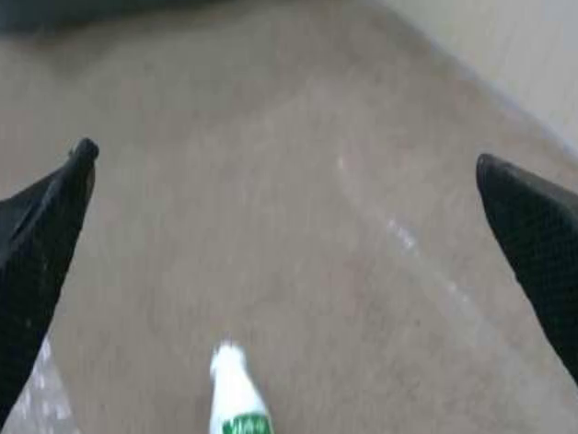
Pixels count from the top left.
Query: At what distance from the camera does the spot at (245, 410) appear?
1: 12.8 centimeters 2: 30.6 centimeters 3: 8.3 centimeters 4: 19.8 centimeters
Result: 2
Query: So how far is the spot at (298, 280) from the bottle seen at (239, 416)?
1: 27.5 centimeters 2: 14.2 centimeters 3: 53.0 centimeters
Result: 2
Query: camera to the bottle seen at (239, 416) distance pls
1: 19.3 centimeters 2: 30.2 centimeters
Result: 2
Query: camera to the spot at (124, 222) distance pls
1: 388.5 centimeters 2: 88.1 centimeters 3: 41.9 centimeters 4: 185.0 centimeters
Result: 3
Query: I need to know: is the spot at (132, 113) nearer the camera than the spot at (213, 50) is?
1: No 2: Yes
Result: 2
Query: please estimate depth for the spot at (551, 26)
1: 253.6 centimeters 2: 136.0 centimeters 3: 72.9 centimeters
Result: 3
